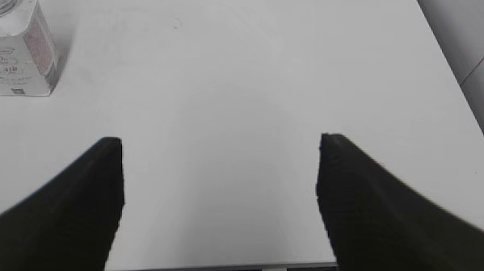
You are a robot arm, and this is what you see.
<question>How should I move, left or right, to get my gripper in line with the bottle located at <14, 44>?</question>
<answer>Left</answer>
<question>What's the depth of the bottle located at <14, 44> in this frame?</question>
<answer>~0.341 metres</answer>
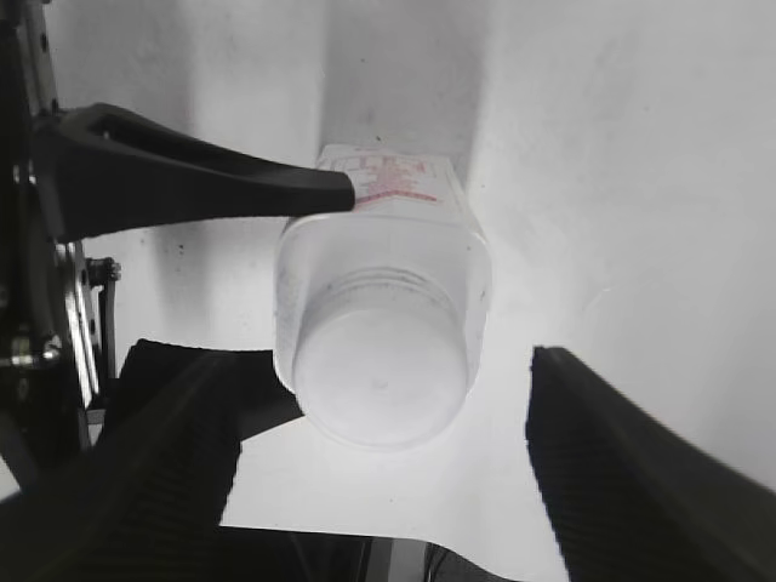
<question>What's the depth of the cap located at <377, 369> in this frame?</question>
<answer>~0.127 metres</answer>
